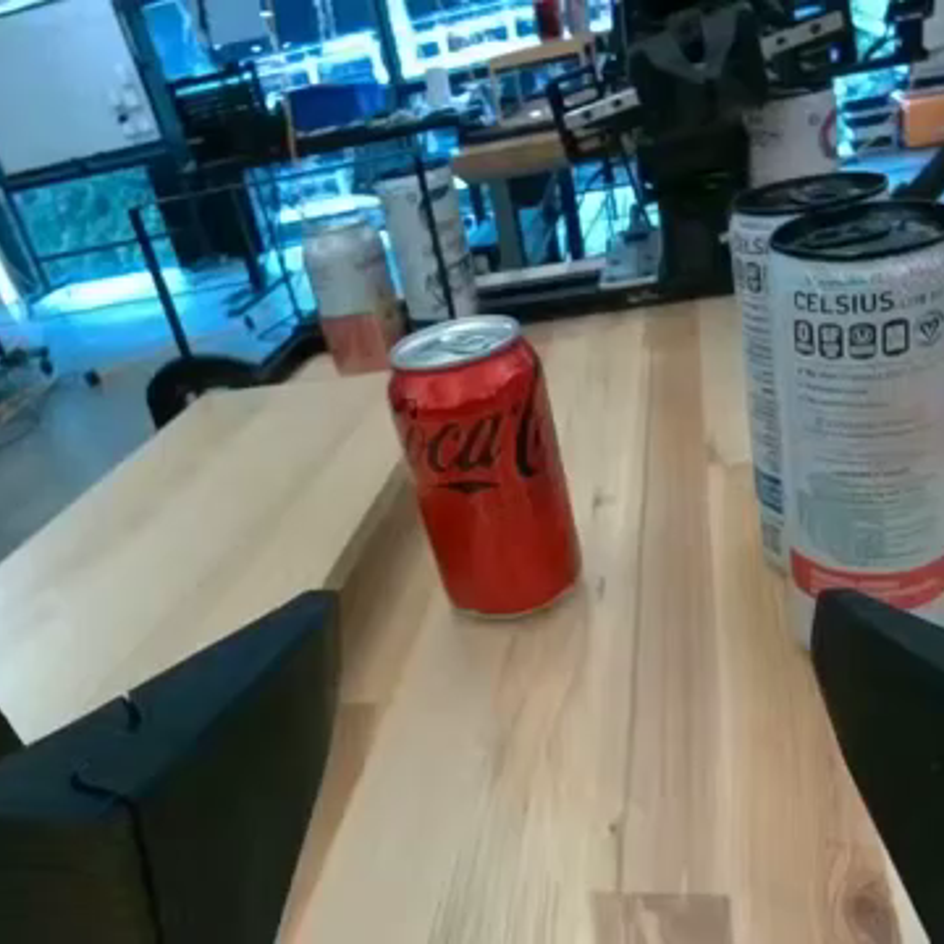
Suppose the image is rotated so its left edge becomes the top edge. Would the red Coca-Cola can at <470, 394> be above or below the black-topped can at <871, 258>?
above
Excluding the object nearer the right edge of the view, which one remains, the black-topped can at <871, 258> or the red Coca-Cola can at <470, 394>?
the red Coca-Cola can
